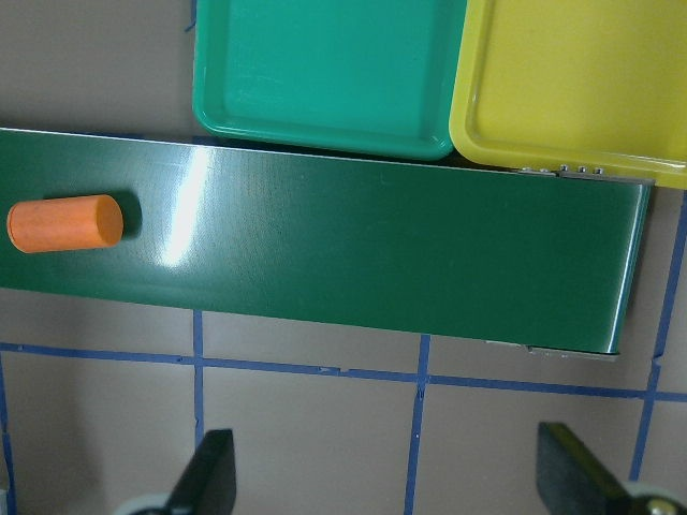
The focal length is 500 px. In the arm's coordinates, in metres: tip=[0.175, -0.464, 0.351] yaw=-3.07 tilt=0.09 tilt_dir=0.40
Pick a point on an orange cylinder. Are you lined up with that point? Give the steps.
Orange cylinder: at (77, 222)
Spot straight below the gripper: (386, 277)
Gap right in the image ≈ -0.261 m
Gap up in the image ≈ 0.056 m
Image right, in the arm's axes = (cos(yaw), sin(yaw)) = (cos(-3.07), sin(-3.07)) = (-0.997, -0.072)
Image up, in the arm's axes = (-sin(yaw), cos(yaw)) = (0.072, -0.997)
Move = gap right × image right + gap up × image up = -0.261 × (-0.997, -0.072) + 0.056 × (0.072, -0.997) = (0.264, -0.037) m
New position = tip + move = (0.175, -0.464) + (0.264, -0.037) = (0.439, -0.501) m
Length of the move = √(0.264² + (-0.037)²) = 0.267 m
Lined up (within 0.02 m)? 0.267 ≥ 0.02, so no
